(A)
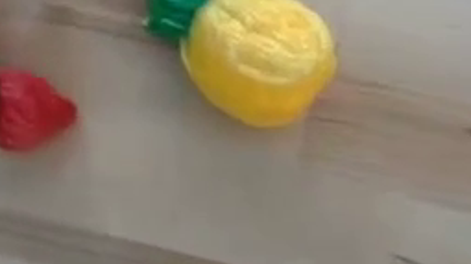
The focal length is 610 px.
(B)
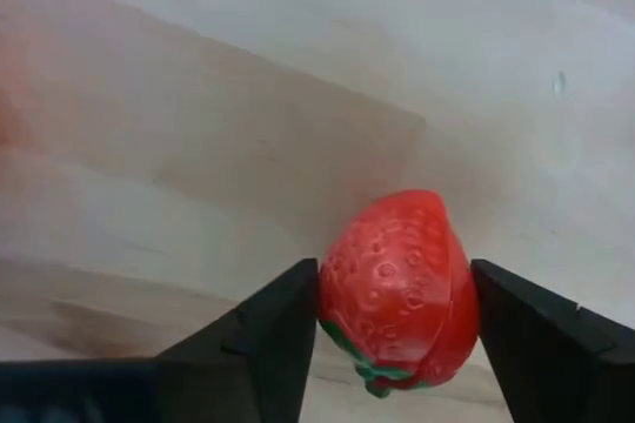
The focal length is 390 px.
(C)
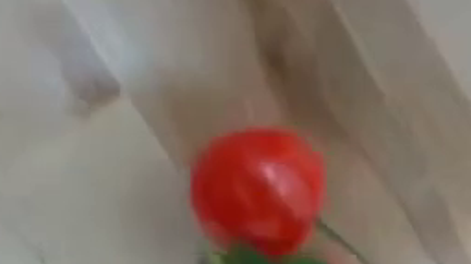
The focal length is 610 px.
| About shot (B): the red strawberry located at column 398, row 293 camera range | 86mm |
